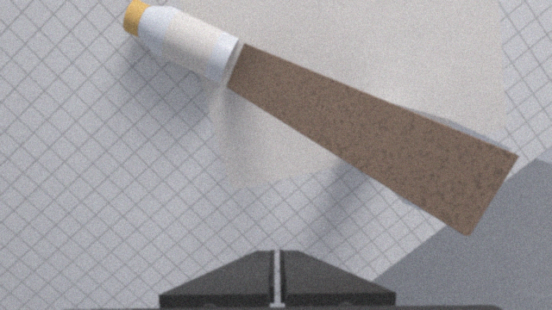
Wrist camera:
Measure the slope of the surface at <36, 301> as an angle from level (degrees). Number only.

0

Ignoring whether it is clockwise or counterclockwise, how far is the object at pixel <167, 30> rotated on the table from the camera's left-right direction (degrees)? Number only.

25

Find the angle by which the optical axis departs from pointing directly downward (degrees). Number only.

14

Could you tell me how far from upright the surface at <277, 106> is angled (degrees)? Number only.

37

